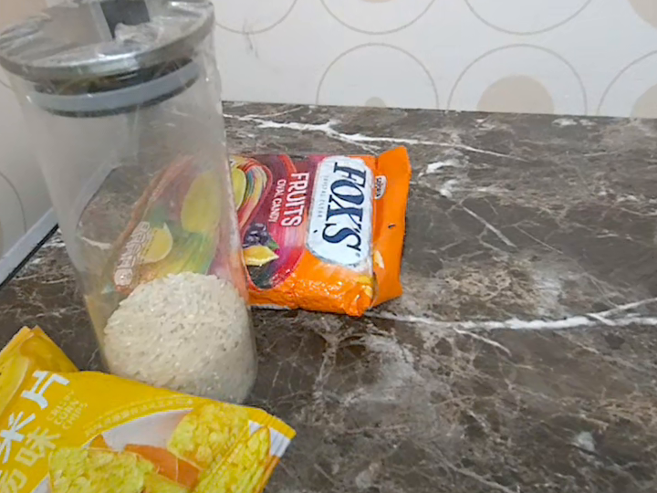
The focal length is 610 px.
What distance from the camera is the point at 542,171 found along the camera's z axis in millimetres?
395

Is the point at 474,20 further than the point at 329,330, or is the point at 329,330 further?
the point at 474,20

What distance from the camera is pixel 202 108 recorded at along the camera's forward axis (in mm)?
193

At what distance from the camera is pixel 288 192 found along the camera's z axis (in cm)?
33.7

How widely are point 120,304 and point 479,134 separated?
0.980 feet

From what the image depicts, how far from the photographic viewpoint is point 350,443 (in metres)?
0.251

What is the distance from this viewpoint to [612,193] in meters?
0.375

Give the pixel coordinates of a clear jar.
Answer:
(151, 206)

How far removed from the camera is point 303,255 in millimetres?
295

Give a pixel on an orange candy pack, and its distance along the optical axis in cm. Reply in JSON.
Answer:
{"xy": [318, 231], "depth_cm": 30.7}

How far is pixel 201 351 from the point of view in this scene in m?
0.238

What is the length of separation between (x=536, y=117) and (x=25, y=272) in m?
0.357

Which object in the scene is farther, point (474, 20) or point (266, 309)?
point (474, 20)

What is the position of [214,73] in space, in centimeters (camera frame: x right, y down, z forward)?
(-3.8, -5.3, 19.5)

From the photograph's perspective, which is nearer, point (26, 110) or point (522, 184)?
point (26, 110)

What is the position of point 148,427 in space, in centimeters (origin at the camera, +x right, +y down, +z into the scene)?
(-6.2, 5.7, 20.9)

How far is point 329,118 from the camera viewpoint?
46.8 centimetres

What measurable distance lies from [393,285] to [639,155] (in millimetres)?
205
